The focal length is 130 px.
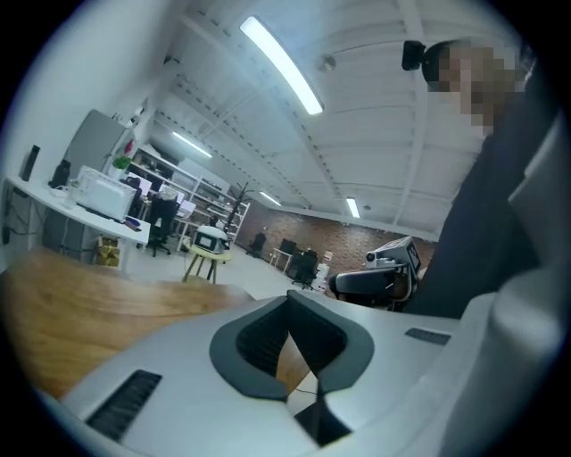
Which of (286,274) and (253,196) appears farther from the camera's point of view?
(253,196)

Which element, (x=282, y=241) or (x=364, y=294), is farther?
(x=282, y=241)

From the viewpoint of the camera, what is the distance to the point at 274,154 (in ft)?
9.859

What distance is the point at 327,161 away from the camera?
2.578 meters

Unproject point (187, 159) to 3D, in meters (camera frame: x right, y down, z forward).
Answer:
(-3.410, -2.339, 3.721)

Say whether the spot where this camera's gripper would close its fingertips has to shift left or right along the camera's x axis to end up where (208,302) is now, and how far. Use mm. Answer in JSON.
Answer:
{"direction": "left", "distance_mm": 332}

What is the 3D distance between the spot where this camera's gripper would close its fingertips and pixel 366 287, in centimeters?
12.5

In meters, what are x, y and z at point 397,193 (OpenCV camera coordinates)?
(2.497, -0.773, 2.504)

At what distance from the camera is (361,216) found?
4.534 m

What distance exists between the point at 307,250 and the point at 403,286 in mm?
4951

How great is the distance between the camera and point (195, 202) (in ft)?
11.292

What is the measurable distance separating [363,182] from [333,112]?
5.820 ft

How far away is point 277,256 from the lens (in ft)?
17.630

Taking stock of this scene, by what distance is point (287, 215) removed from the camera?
233.07 inches

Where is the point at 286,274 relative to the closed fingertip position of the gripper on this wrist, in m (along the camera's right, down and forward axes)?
(-0.019, 1.712, 4.754)

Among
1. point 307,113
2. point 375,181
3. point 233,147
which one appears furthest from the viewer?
point 233,147

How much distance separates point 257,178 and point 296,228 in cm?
248.2

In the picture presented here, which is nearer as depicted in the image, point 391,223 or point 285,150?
point 285,150

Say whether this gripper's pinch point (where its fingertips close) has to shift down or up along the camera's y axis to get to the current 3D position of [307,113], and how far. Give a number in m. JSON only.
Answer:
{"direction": "up", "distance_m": 1.754}

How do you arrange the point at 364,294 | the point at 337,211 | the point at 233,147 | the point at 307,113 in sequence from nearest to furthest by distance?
the point at 364,294, the point at 307,113, the point at 233,147, the point at 337,211

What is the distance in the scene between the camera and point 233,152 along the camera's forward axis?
3.381 metres

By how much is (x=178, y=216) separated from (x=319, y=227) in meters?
4.479

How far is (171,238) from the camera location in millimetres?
2926

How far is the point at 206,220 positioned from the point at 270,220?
9.442ft

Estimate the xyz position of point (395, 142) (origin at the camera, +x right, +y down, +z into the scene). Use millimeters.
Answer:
(1595, -1252, 1463)

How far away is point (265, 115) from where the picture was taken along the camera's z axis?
190.4 cm

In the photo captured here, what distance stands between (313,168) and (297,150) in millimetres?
625
